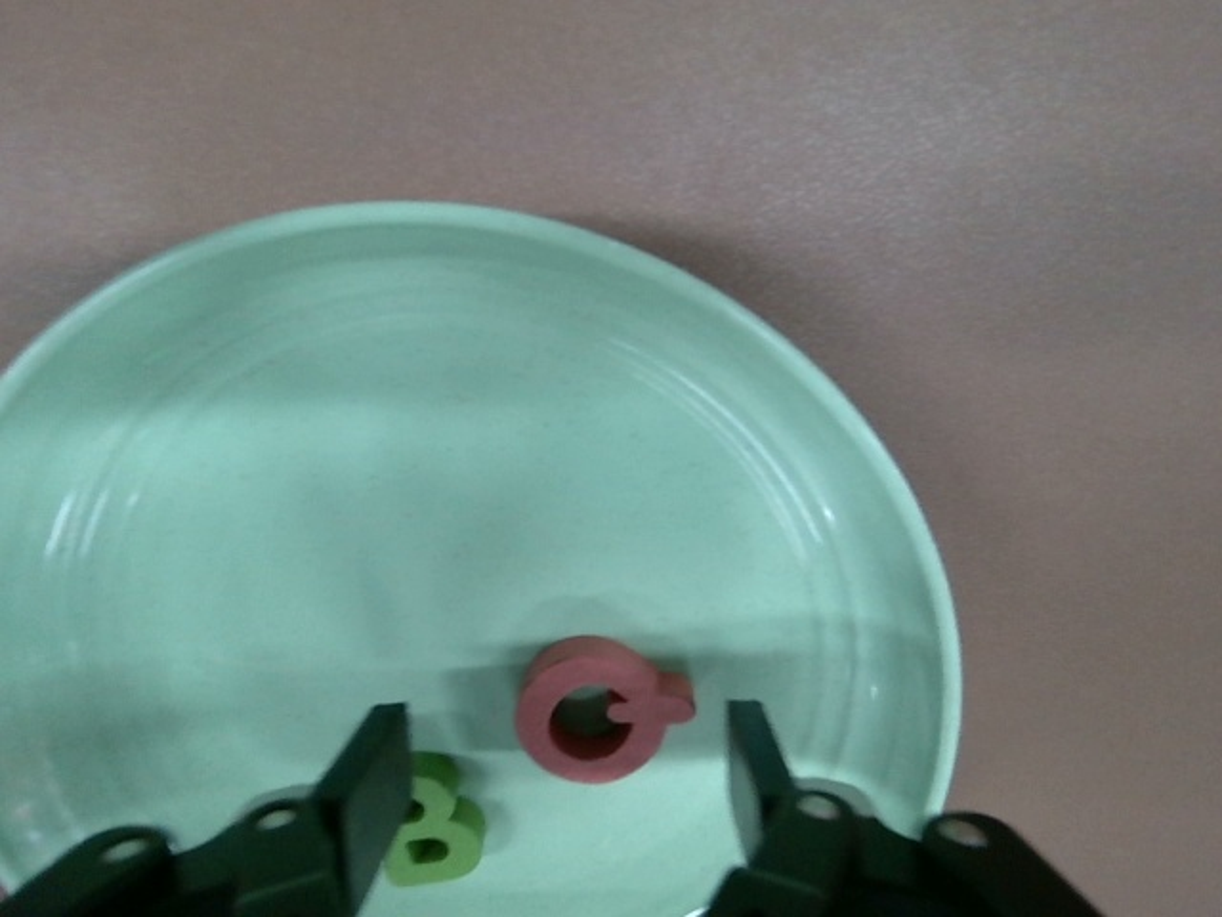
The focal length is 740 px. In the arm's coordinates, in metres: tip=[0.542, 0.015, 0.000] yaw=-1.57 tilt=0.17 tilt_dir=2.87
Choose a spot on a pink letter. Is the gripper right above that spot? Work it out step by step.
Pink letter: pixel (592, 713)
Where the gripper would land: (566, 730)
Offset right in the picture ≈ 0.006 m
Offset up in the picture ≈ 0.004 m
Picture right, in the arm's axes = (cos(yaw), sin(yaw)) = (cos(-1.57), sin(-1.57)) = (0.001, -1.000)
Picture up, in the arm's axes = (-sin(yaw), cos(yaw)) = (1.000, 0.001)
Move = offset right · picture right + offset up · picture up = 0.006 · (0.001, -1.000) + 0.004 · (1.000, 0.001) = (0.004, -0.006) m
New position = tip + move = (0.542, 0.015) + (0.004, -0.006) = (0.546, 0.009) m
Distance to move = √(0.004² + (-0.006)²) = 0.007 m
Lined up (within 0.02 m)? 0.007 < 0.02, so yes
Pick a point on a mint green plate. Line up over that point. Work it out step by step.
Mint green plate: pixel (382, 442)
Where the gripper would land: (566, 730)
Offset right in the picture ≈ -0.034 m
Offset up in the picture ≈ 0.066 m
Picture right, in the arm's axes = (cos(yaw), sin(yaw)) = (cos(-1.57), sin(-1.57)) = (0.001, -1.000)
Picture up, in the arm's axes = (-sin(yaw), cos(yaw)) = (1.000, 0.001)
Move = offset right · picture right + offset up · picture up = -0.034 · (0.001, -1.000) + 0.066 · (1.000, 0.001) = (0.066, 0.034) m
New position = tip + move = (0.542, 0.015) + (0.066, 0.034) = (0.608, 0.049) m
Distance to move = √(0.066² + 0.034²) = 0.074 m
Lined up to begin with (within 0.02 m)? 0.074 ≥ 0.02, so no
